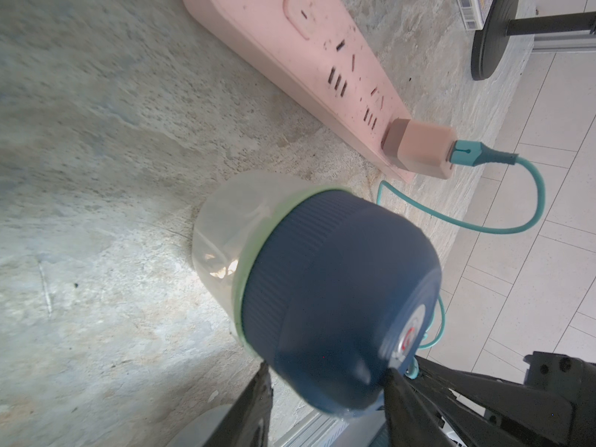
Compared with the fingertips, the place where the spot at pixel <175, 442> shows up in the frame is lower.
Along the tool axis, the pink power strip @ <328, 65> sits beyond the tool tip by 90 millimetres.
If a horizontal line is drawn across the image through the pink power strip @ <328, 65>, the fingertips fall below it.
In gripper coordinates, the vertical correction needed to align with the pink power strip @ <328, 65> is 103 millimetres up.
